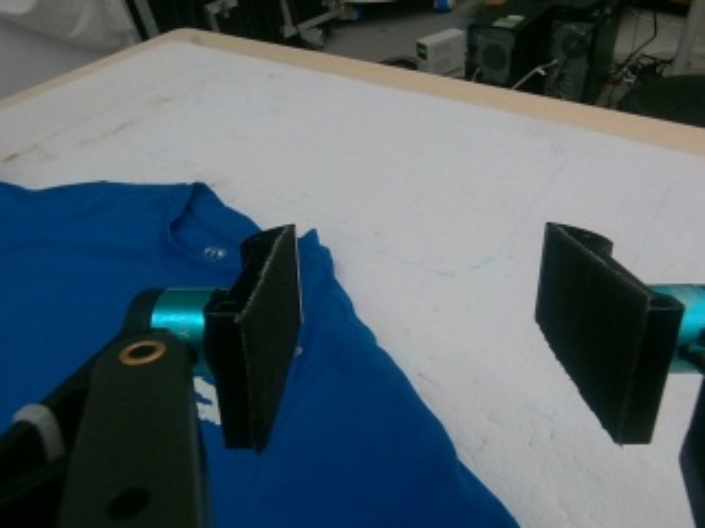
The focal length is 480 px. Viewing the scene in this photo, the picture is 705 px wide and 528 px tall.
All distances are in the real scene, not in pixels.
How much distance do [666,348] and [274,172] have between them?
13.82 inches

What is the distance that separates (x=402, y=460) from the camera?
201 millimetres

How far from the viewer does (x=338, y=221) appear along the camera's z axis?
0.34 metres

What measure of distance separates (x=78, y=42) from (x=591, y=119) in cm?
191.7

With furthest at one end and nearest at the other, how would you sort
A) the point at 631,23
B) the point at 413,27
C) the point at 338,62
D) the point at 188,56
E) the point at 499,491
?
the point at 413,27 → the point at 631,23 → the point at 188,56 → the point at 338,62 → the point at 499,491

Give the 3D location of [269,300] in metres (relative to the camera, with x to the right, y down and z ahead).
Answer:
(-0.015, 0.007, 0.089)

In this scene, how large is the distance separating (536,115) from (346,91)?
0.619 feet

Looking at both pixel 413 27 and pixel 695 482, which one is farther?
pixel 413 27

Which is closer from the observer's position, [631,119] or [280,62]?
[631,119]

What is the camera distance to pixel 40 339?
0.29 meters

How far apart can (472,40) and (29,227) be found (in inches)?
58.22

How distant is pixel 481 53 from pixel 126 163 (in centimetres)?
137.9

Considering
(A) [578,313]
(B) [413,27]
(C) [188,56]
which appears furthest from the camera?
(B) [413,27]

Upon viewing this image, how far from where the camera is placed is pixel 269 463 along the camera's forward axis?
0.682 feet

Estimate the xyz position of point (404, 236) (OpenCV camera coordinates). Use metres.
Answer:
(0.034, -0.018, 0.312)

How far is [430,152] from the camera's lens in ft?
1.25

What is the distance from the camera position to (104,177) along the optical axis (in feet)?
1.40

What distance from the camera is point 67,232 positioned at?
1.188ft

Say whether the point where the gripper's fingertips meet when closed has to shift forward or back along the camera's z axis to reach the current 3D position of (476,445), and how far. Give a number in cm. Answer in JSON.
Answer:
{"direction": "forward", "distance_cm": 9.5}

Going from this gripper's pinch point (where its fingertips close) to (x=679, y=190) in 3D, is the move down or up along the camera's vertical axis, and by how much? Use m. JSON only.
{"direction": "up", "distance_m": 0.055}

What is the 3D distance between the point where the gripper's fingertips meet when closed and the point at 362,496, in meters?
0.12

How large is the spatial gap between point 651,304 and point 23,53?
2.10m

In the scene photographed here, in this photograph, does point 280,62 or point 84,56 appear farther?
point 84,56

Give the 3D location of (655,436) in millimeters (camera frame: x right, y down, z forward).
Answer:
(129, 74, 197)

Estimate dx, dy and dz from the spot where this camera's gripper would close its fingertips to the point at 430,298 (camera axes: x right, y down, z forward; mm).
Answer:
(31, 13, 160)

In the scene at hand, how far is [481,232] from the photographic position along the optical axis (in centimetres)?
30.5

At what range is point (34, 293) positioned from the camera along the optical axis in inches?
12.43
